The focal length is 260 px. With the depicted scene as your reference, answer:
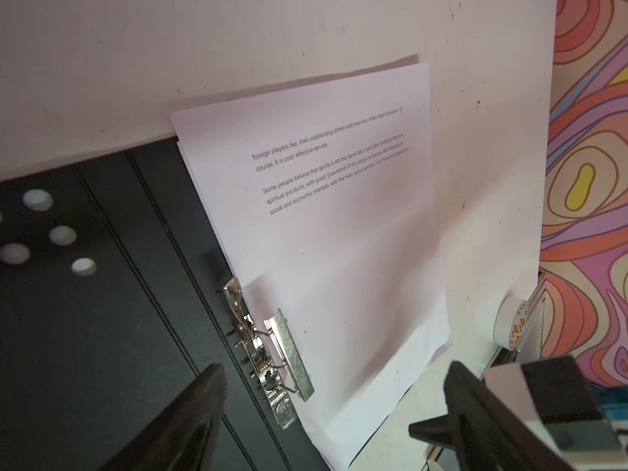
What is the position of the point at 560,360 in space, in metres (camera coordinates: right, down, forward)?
(0.131, 0.062, 0.132)

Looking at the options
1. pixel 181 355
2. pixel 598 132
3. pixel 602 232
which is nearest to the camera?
pixel 181 355

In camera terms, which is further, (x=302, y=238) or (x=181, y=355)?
(x=302, y=238)

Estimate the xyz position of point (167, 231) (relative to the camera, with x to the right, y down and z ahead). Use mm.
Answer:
(-74, -2, 139)

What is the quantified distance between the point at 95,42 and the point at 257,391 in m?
0.196

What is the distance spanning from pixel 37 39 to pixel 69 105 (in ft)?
0.071

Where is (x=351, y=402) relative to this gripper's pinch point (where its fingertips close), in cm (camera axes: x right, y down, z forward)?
(3.0, 9.6, 15.1)

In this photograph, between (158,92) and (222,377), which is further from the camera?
(158,92)

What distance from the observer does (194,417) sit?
7.8 centimetres

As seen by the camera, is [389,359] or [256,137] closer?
[256,137]

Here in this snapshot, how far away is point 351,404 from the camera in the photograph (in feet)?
0.810

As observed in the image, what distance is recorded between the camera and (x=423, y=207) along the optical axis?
0.862 feet

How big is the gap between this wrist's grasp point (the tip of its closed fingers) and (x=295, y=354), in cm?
8.6

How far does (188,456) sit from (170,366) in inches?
3.15

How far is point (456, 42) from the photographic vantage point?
0.828ft

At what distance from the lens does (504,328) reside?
44.1 centimetres

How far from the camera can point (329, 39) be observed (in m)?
0.173

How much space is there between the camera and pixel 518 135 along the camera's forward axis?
37.9 centimetres

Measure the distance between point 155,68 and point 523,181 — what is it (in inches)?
20.39

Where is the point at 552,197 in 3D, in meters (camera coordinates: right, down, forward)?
(0.521, -0.078, 0.538)

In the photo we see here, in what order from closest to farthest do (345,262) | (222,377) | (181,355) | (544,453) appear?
(544,453) → (222,377) → (181,355) → (345,262)

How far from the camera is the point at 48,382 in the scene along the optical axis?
0.404 feet

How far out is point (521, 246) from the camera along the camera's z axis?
1.536ft

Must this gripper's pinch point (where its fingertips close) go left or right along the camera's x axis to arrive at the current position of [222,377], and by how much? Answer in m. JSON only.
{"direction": "left", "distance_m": 0.038}

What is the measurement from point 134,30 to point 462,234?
1.147 feet

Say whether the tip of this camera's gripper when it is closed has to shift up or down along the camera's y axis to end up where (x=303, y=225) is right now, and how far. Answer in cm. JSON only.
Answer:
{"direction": "up", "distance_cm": 5.7}
